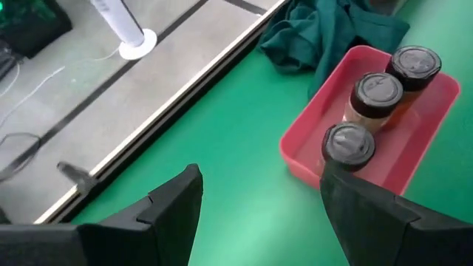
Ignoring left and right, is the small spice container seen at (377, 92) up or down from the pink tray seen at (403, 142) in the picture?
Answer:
up
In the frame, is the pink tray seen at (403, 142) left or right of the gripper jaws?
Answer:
right
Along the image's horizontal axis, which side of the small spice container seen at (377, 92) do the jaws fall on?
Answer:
left
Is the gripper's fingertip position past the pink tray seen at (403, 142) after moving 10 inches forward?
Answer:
yes
